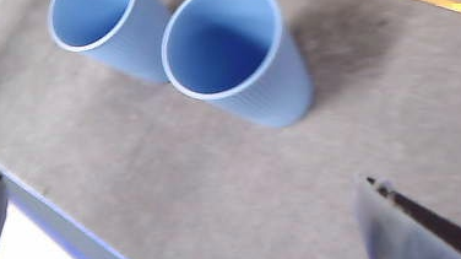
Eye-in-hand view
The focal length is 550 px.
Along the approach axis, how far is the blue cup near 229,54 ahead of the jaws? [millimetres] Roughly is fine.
304 mm.
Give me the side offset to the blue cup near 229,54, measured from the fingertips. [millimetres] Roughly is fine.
Right by 29 mm.
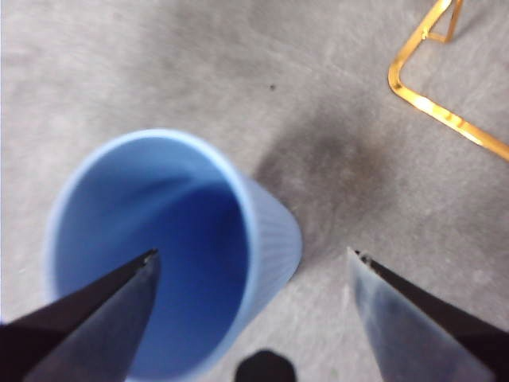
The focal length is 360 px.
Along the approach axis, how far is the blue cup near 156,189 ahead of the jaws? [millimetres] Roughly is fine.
50 mm.
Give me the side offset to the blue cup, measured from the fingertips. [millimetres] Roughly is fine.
Left by 49 mm.
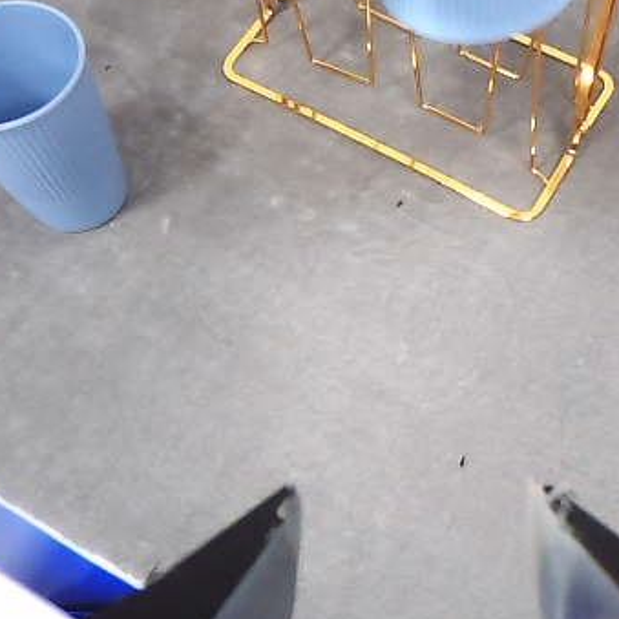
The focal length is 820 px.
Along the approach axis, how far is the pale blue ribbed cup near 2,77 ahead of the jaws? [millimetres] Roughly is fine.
366 mm.
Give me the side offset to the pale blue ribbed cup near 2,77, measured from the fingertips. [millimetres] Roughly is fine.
Left by 230 mm.
